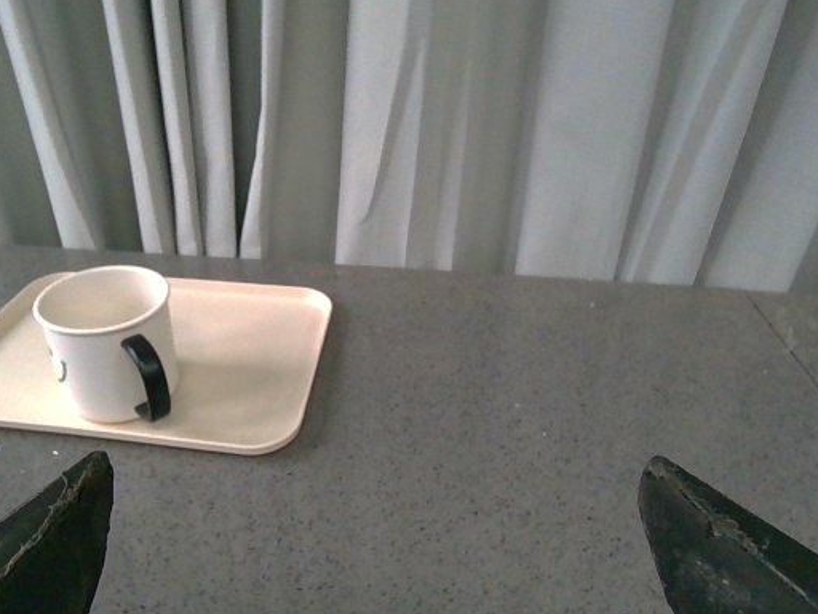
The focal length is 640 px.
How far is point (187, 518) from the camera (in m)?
0.400
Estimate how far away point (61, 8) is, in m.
0.619
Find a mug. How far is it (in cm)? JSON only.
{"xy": [135, 347], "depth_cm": 42.8}
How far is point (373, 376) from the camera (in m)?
0.529
